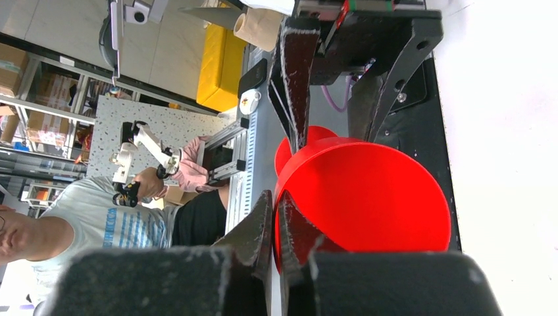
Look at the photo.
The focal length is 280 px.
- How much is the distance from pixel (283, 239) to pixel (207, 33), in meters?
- Close to 3.05 m.
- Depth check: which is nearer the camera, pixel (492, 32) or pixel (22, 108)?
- Pixel (492, 32), I think.
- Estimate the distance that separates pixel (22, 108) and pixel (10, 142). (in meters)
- About 0.47 m, straight-line.
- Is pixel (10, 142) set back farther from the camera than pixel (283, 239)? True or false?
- true
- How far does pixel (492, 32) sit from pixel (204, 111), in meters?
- Approximately 2.61 m.
